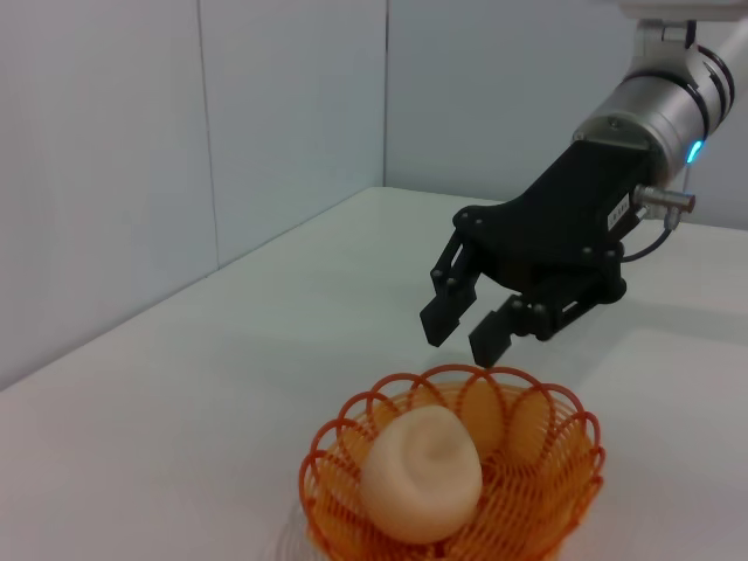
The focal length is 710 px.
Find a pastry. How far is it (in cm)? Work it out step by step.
Location: (421, 473)
Edge pixels: (390, 423), (450, 534)
Apparent size = sqrt((450 - 390)^2 + (534 - 423)^2) = 126 px
Actual size ≈ 5.8 cm
Distance from the camera = focal length * actual size / apparent size = 710 * 5.8 / 126 = 32.7 cm
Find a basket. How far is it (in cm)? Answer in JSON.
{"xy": [533, 514], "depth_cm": 36.0}
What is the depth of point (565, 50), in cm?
83.2
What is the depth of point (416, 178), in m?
0.965
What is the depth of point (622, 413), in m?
0.470
